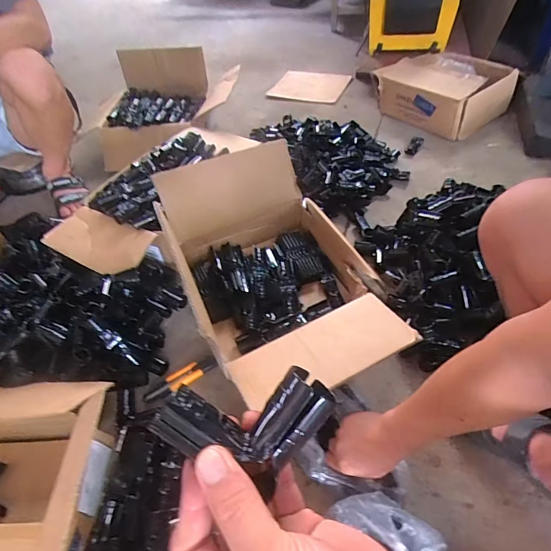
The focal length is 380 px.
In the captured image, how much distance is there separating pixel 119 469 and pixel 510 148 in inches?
52.60

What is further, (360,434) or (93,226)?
(93,226)

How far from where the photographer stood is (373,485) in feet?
1.96

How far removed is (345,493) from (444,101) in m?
1.17

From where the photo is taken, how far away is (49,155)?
47.95 inches

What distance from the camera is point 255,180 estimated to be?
82.3 cm

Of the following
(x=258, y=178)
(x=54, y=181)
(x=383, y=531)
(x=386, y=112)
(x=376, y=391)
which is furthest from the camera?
(x=386, y=112)

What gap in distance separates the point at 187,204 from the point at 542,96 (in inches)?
49.48

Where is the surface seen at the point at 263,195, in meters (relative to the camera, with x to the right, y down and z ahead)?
(-0.027, -0.178, 0.846)

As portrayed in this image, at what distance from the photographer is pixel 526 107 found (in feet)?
4.09

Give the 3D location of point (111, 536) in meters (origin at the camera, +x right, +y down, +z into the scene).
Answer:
(-0.241, 0.382, 0.556)

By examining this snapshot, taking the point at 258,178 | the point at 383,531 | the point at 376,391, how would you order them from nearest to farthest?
the point at 383,531 → the point at 376,391 → the point at 258,178

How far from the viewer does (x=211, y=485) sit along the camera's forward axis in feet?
0.66

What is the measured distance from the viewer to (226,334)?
76.6cm

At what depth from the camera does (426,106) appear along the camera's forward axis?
123.8 cm

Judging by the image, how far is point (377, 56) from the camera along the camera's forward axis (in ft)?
5.45

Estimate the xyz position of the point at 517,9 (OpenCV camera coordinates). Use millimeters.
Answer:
(898, -989, 1412)

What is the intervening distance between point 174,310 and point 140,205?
0.890 feet

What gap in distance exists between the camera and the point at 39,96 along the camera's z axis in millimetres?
1015

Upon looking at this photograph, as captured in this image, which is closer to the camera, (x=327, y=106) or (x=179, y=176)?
(x=179, y=176)

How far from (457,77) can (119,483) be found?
146.3cm

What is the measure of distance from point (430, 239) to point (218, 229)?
0.45 meters

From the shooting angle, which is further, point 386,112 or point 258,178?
point 386,112
